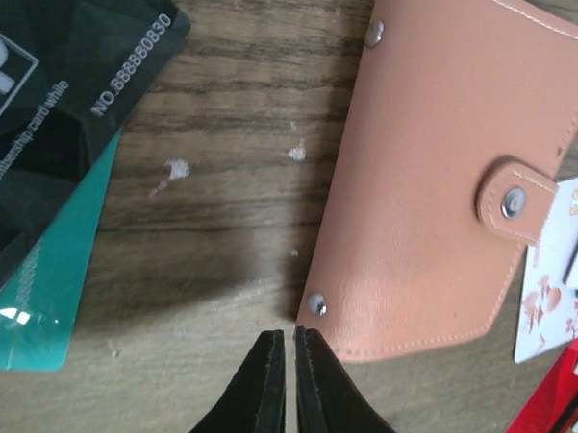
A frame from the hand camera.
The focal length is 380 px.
<question>With the black VIP card seen at (71, 52) as the goal, is the required motion of the card holder seen at (473, 85) to the left or to the right in the image?</question>
<answer>Left</answer>
<question>Which one, the metal snap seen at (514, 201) or the white VIP card seen at (555, 317), is farther from the gripper's fingertips?</question>
<answer>The white VIP card</answer>
<question>Moving the black VIP card seen at (71, 52) toward the white VIP card seen at (555, 317): up or down, as seen in the picture?</question>
<answer>Down</answer>
<question>Which vertical direction, in this photo, should the gripper move to close the distance between itself and the card holder seen at (473, 85)?</question>
<answer>Up</answer>
<question>would the black VIP card seen at (71, 52) travel farther from the camera or closer to it on its way to the white VIP card seen at (555, 317)?</question>
<answer>Farther</answer>
<question>In this wrist-camera image, is the white VIP card seen at (555, 317) farther from the camera than the card holder seen at (473, 85) or closer to it?</question>
<answer>Farther</answer>
